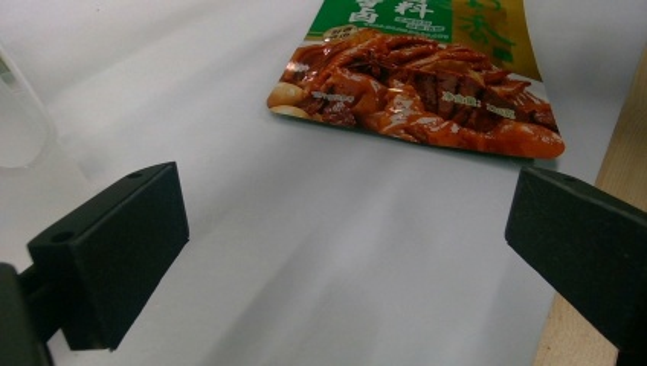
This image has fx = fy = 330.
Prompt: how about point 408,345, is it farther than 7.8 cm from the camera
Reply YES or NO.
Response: YES.

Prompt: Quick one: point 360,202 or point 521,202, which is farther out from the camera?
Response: Point 360,202.

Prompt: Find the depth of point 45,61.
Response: 23.0 cm.

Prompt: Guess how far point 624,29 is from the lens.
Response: 26.1 cm.

